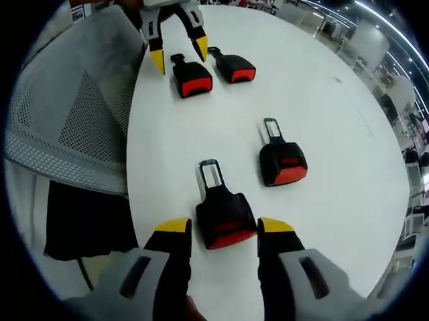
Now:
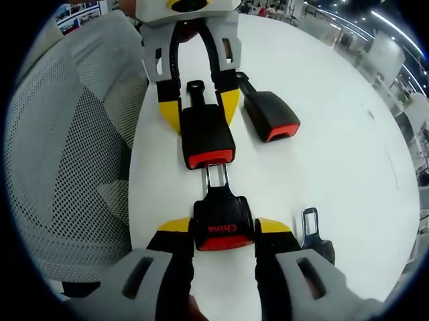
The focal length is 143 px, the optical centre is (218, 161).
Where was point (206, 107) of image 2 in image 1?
[188, 65]
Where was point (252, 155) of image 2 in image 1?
[222, 94]
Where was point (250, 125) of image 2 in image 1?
[220, 77]
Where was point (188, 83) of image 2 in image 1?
[172, 56]
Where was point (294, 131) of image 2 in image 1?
[252, 75]
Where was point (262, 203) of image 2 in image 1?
[230, 118]
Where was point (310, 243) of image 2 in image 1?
[276, 145]
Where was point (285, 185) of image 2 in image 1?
[248, 109]
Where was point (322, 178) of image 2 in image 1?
[281, 109]
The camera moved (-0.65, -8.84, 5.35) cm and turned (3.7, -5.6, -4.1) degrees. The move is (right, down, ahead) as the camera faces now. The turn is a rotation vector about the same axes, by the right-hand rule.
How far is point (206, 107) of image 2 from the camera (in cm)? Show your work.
In image 1: (188, 65)
Lens distortion: too large to triangulate
Depth by eye ≈ 16.1 cm
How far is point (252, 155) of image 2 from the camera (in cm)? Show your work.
In image 1: (222, 94)
Lens distortion: too large to triangulate
Depth by eye ≈ 16.2 cm
